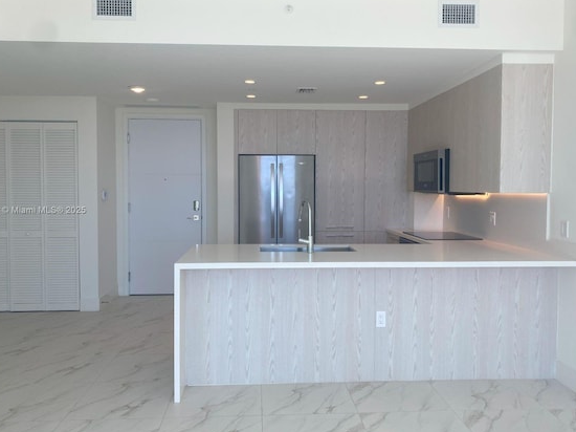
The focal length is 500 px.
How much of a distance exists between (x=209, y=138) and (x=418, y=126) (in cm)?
255

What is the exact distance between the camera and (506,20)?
3.31 meters

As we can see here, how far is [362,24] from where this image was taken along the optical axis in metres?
3.24

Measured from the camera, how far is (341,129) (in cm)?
568

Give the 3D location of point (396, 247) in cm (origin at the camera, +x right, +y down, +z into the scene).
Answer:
(84, 25, 386)

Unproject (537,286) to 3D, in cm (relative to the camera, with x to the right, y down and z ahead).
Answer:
(176, 50, 353)

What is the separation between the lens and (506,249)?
12.7ft

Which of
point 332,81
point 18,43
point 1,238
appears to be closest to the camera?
point 18,43

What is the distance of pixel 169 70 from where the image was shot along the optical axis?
13.0 ft

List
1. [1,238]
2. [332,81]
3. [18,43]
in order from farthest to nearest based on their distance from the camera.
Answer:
[1,238]
[332,81]
[18,43]

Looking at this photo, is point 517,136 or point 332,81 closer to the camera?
point 517,136

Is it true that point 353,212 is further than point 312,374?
Yes

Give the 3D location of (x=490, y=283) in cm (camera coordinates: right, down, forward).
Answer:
(143, 48, 355)

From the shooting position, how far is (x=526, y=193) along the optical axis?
359 centimetres

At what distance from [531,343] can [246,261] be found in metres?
2.10

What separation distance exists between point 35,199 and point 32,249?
21.0 inches

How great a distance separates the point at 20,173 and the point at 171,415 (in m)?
3.64

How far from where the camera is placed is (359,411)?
3033 millimetres

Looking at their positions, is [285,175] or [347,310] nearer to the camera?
[347,310]

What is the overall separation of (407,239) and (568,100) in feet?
6.62

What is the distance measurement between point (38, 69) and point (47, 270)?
238 centimetres

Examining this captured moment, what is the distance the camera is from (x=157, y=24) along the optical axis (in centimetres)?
315

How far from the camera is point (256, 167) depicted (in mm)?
5439
